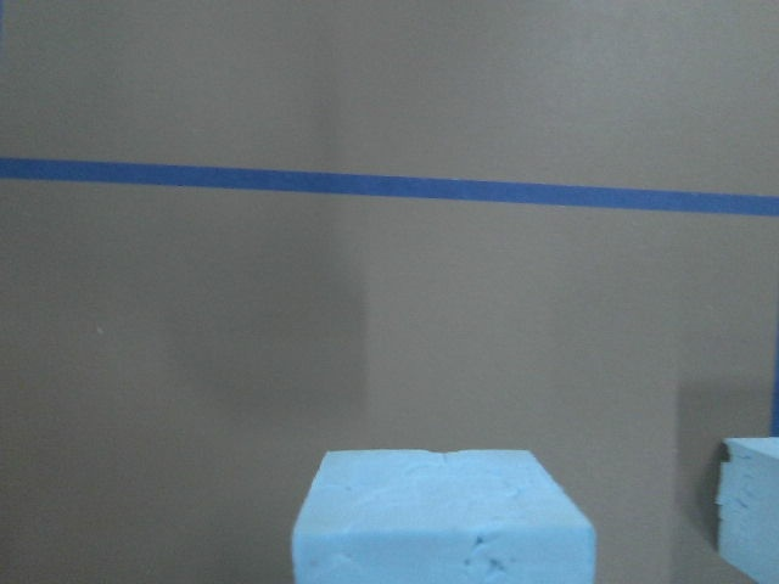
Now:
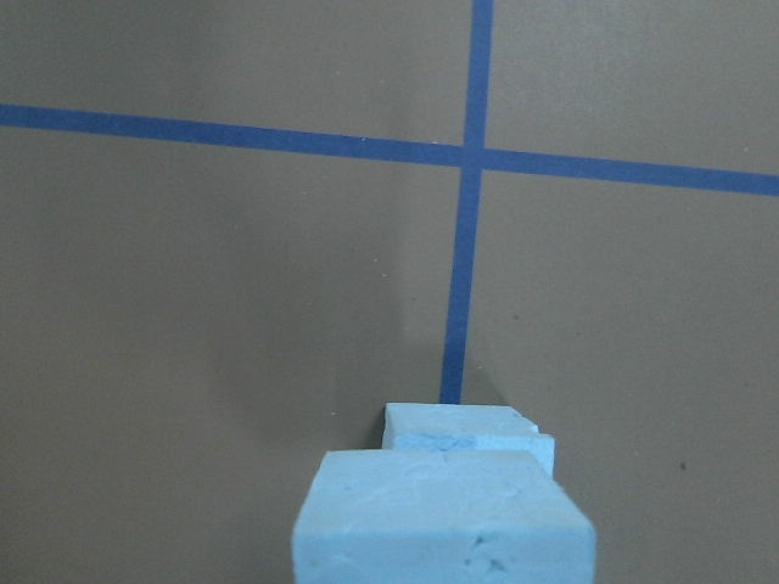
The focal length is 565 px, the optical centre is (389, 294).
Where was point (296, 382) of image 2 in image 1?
[661, 425]
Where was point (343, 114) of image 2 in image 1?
[692, 172]
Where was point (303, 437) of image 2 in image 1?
[670, 476]
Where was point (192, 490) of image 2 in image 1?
hidden
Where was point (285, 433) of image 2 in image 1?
[653, 473]
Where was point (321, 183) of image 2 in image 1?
[675, 237]
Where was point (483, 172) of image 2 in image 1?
out of view
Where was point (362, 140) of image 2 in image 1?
[710, 195]
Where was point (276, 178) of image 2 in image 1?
[634, 235]
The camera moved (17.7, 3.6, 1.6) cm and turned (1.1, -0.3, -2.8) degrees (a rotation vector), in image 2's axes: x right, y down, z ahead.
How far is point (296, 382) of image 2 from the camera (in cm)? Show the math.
Same point in image 1: (661, 425)
Lens distortion: small
Corrected for the turn = (661, 425) rotated by (-1.1, 0.3, 2.8) degrees = (659, 450)
Shift in x = 659 - 296 = 363 px
Pixels from centre = 659 - 389 = 270 px
Depth = (focal length · move right - pixels from centre · move ahead) / shift = (565 · 17.7 - 270 · 1.6) / 363 = (10000.5 - 432) / 363 = 9568.5 / 363 = 26.4 cm
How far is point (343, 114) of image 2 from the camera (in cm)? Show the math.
Same point in image 1: (692, 172)
Lens distortion: small
Corrected for the turn = (692, 172) rotated by (-1.1, 0.3, 2.8) degrees = (700, 198)
Shift in x = 700 - 343 = 357 px
Pixels from centre = 700 - 389 = 311 px
Depth = (focal length · move right - pixels from centre · move ahead) / shift = (565 · 17.7 - 311 · 1.6) / 357 = (10000.5 - 497.6) / 357 = 9502.9 / 357 = 26.6 cm
